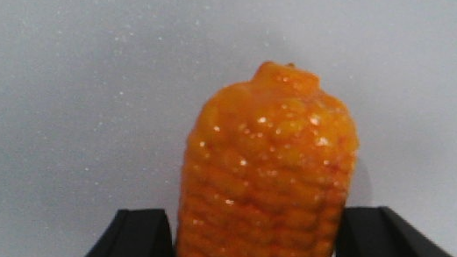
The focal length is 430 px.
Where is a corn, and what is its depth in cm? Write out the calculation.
Position in the image: (272, 146)
Endpoints: (180, 200), (340, 214)
Apparent span = sqrt((340 - 180)^2 + (214 - 200)^2) = 161 px
Real span ≈ 3.9 cm
Distance from the camera = focal length * real span / apparent span = 430 * 3.9 / 161 = 10.4 cm
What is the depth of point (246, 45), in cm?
14.3
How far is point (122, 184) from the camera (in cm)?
14.6
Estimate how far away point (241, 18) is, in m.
0.14
